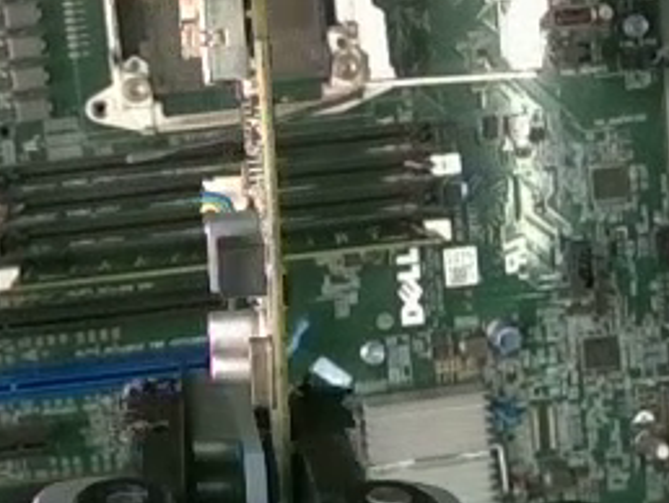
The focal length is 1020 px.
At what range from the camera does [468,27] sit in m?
0.343

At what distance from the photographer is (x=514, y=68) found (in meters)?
0.303

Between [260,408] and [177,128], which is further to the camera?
[177,128]

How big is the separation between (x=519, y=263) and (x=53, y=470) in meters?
0.173

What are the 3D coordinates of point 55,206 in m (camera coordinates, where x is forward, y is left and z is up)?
(0.327, 0.091, 0.015)

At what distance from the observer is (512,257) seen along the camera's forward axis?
1.184 feet

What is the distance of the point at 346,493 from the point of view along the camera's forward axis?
0.388ft

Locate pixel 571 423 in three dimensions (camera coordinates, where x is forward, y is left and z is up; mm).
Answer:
(376, -80, -58)

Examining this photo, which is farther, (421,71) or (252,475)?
(421,71)

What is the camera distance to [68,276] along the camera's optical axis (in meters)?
0.314

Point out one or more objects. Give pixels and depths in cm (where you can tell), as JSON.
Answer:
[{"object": "motherboard", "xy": [501, 110], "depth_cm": 35.0}, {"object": "gpu", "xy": [265, 239]}]

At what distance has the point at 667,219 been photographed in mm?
369

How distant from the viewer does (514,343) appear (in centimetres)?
36.1

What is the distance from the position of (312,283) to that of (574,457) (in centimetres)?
11.0

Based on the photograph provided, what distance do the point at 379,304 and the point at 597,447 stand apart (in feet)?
0.302

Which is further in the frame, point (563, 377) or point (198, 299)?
point (563, 377)

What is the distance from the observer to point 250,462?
131 mm

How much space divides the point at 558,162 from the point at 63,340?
0.177 meters
